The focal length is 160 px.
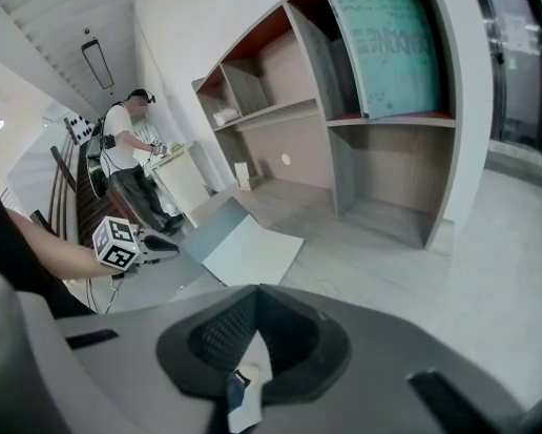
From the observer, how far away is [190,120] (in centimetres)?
117.6

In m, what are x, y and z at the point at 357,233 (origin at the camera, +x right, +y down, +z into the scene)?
(0.232, 0.047, 0.401)

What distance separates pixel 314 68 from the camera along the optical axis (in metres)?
0.242

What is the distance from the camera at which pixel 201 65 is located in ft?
1.952

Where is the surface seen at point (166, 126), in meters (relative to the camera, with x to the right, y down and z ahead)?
(-1.677, -1.453, 2.011)

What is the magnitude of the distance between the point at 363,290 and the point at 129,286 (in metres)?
1.949

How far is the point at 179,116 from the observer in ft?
4.369

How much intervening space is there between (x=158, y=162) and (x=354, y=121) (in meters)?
1.243

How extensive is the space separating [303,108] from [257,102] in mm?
183

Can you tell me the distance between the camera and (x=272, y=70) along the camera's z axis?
0.415m

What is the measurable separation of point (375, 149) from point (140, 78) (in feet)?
12.047

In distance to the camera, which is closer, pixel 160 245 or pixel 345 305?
pixel 345 305

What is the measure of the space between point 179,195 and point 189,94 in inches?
32.48

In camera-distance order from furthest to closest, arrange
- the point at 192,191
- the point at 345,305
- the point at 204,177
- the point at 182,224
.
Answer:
the point at 204,177 > the point at 182,224 > the point at 192,191 > the point at 345,305

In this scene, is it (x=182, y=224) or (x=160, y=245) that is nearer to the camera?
(x=160, y=245)

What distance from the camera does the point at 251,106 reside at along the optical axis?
19.36 inches

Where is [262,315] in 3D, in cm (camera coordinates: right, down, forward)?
(-0.5, 6.7, 9.9)

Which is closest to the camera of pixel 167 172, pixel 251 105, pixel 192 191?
pixel 251 105

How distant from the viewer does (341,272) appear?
337mm

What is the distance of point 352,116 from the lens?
0.937 feet

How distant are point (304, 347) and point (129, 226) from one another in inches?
15.33

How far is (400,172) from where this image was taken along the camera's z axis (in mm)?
359

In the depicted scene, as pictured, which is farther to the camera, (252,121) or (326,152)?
(252,121)
